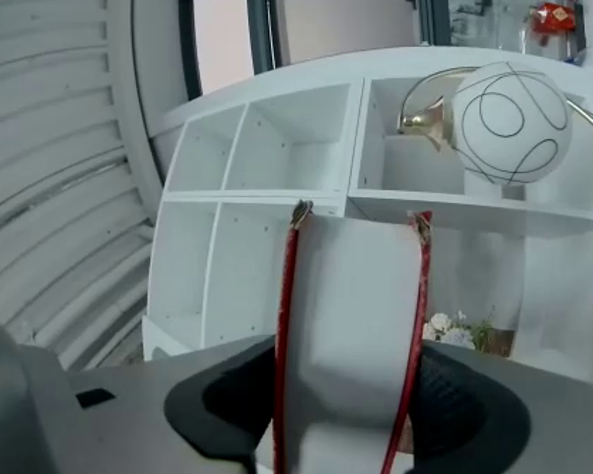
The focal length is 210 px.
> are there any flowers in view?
Yes, a few pale ones.
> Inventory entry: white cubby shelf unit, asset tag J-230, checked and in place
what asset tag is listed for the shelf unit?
The shelf unit's asset tag is J-230.
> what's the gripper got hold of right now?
It's holding a book with worn red cover edges and white pages.
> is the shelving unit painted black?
No, it's white.
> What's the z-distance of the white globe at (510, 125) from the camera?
11.9 centimetres
